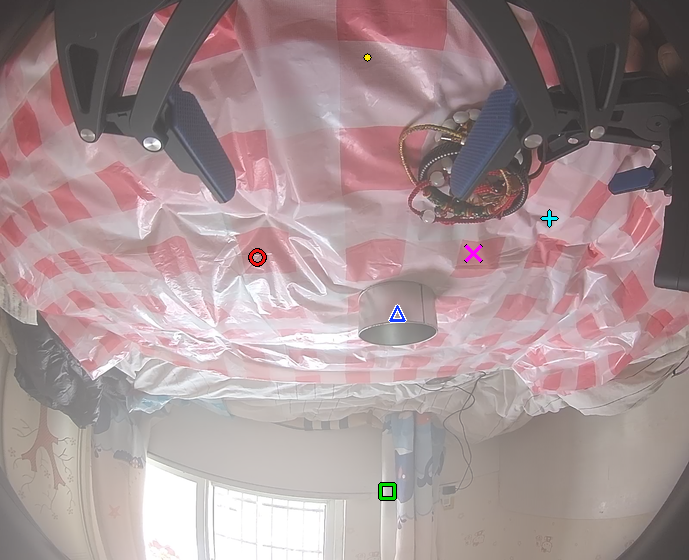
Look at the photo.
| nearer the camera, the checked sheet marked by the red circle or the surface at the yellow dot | The surface at the yellow dot |
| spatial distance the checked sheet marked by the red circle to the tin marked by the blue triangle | 0.159 m |
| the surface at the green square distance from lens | 0.750 m |
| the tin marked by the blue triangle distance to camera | 0.284 m |
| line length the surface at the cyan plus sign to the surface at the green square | 1.060 m |
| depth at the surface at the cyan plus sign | 0.202 m |
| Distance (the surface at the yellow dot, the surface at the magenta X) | 0.206 m |
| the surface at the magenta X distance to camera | 0.244 m |
